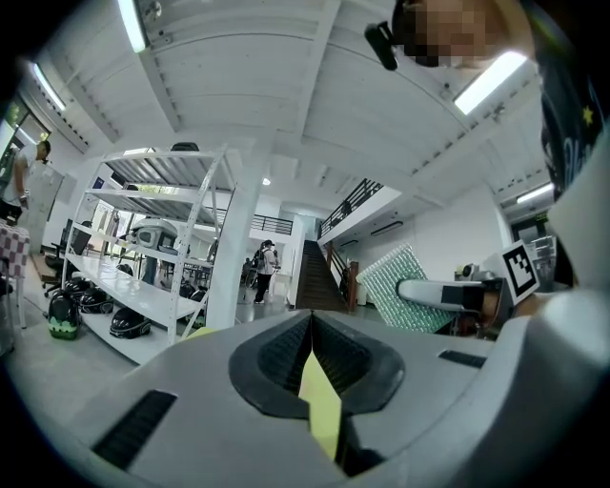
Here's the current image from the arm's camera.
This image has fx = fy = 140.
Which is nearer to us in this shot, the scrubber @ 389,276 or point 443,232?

The scrubber @ 389,276

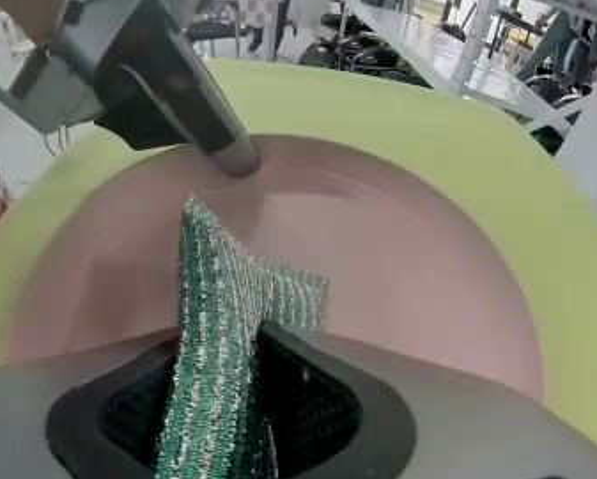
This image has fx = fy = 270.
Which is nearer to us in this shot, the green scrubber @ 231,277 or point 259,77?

The green scrubber @ 231,277

